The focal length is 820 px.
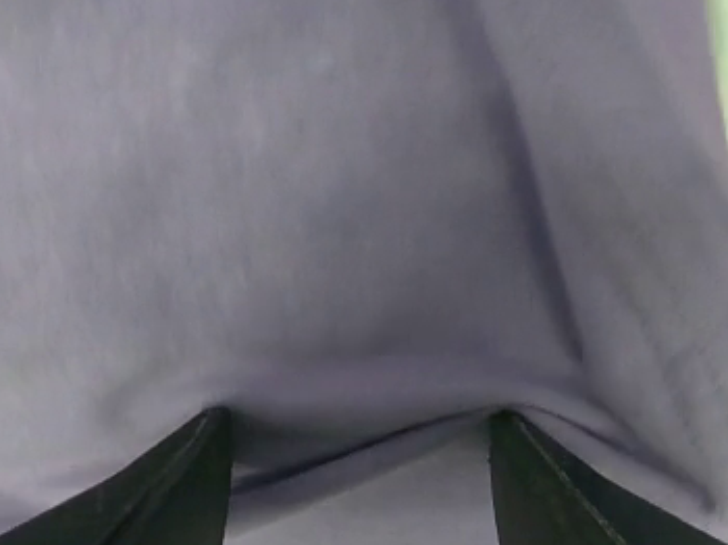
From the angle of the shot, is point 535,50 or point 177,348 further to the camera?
point 177,348

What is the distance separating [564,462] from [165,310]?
0.075 meters

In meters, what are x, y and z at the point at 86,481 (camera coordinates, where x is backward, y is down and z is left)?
(-0.164, 0.043, 0.057)

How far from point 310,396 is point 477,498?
4.0cm

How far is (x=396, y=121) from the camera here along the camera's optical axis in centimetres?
13.5

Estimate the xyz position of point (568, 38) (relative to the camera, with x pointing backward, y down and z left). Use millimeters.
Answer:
(-127, -35, -31)

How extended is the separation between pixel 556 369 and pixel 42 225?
9.5 cm

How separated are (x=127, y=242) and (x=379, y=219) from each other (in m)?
0.044

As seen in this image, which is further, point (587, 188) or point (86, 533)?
point (587, 188)

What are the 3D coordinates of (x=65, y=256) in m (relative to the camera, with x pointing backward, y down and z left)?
(-0.145, -0.003, 0.053)

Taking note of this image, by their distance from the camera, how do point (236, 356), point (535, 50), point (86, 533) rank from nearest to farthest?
point (86, 533) < point (535, 50) < point (236, 356)

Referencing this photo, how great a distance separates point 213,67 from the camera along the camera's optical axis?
133 mm

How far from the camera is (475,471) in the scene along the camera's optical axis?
0.157m

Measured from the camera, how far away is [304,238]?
0.466 ft

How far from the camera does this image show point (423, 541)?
16.4cm

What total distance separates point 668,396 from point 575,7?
0.070m

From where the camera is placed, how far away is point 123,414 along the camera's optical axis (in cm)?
15.7

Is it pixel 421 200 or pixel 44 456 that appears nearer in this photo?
pixel 421 200

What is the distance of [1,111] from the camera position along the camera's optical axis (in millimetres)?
138

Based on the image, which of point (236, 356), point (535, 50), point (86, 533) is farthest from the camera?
point (236, 356)

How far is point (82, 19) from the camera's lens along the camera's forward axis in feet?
0.432

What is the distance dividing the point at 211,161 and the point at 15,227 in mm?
38

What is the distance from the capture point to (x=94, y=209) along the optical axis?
14.2cm
